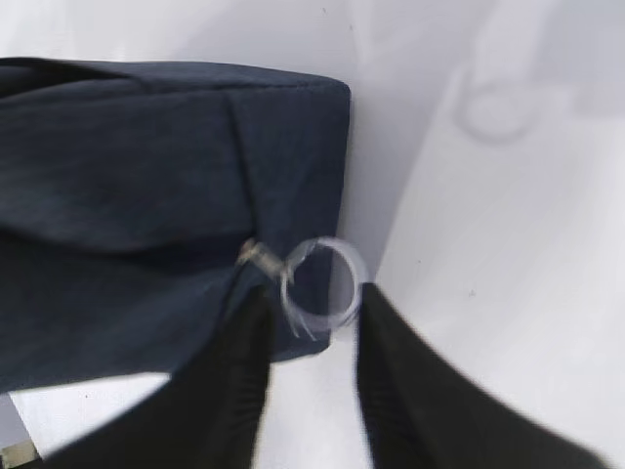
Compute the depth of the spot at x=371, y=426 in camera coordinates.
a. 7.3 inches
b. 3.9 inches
b.
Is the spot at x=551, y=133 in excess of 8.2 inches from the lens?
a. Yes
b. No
b.
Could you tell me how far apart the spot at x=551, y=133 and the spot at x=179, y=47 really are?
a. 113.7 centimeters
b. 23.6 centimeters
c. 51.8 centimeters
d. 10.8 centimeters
b.
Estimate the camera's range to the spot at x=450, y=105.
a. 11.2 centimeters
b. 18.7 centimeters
b.
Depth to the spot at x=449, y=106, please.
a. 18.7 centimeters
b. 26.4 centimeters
a.
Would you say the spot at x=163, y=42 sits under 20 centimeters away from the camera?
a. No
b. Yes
a.
